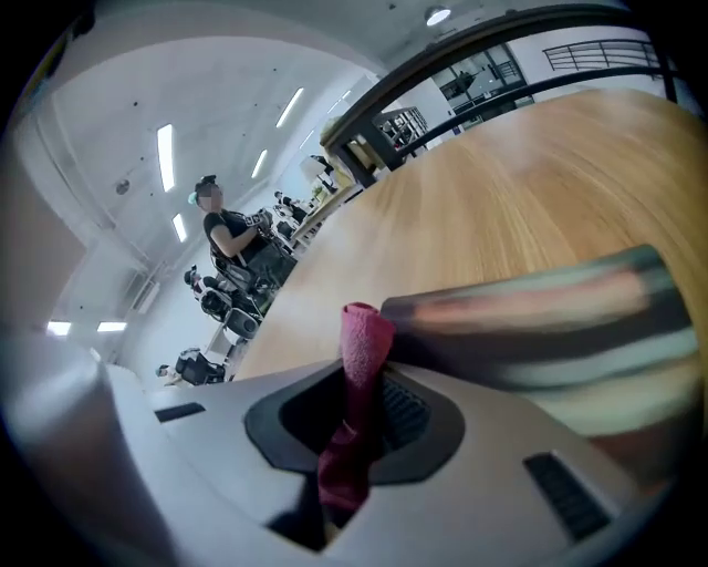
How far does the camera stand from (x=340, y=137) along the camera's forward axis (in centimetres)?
52.8

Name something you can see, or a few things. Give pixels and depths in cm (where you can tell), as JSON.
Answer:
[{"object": "cloth", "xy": [362, 339], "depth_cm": 9.6}, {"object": "person", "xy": [227, 233]}]

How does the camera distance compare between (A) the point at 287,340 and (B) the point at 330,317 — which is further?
(A) the point at 287,340

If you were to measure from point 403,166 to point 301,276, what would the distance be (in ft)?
1.49

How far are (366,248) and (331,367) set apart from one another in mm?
217

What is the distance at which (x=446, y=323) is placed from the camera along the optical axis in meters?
0.12

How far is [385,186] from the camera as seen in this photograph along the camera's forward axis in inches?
17.26

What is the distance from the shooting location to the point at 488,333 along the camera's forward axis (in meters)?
0.09

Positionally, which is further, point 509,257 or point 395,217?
point 395,217

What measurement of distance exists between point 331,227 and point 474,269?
1.617 feet

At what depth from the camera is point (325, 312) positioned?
0.797 ft

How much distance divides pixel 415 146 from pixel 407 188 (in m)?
0.37

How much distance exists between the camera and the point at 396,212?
0.29 metres

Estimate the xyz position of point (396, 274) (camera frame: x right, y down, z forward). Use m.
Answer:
(0.045, -0.004, 0.190)

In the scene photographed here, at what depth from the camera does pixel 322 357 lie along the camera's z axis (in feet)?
0.62

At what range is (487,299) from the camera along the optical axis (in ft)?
0.34

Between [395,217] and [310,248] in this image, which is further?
[310,248]

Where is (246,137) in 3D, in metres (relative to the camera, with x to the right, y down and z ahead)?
(-3.096, -3.856, 3.254)
